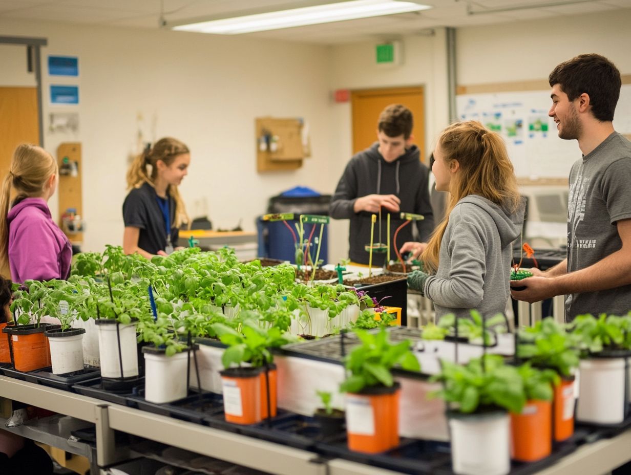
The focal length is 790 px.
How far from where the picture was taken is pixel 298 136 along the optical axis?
27.0ft

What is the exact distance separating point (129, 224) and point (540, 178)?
4.11 m

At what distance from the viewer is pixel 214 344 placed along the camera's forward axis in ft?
6.95

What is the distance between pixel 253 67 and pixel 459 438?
676 centimetres

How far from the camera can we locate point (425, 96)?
7.69 m

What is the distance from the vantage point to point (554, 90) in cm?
258

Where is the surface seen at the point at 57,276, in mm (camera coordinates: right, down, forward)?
(-1014, 152, 3119)

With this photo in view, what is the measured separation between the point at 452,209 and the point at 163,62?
527 cm

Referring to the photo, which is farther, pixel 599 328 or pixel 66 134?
pixel 66 134

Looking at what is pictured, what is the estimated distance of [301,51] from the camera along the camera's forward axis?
830 centimetres

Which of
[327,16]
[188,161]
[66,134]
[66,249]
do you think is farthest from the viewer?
[66,134]

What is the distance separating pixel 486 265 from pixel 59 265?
1787mm

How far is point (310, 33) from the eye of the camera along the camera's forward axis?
24.2 ft

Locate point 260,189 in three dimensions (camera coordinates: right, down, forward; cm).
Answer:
(-56, -49, 805)

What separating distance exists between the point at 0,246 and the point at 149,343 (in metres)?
1.19

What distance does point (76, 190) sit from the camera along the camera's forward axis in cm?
655

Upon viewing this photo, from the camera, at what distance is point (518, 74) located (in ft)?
23.1

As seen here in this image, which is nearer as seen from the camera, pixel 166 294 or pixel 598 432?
pixel 598 432

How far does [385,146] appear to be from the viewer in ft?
14.9

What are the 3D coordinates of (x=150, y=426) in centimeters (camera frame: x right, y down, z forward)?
(-43, 49, 206)

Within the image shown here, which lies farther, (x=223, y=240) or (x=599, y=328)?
(x=223, y=240)

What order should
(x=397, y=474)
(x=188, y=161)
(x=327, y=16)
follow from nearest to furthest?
1. (x=397, y=474)
2. (x=188, y=161)
3. (x=327, y=16)

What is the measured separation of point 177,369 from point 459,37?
5.98 meters
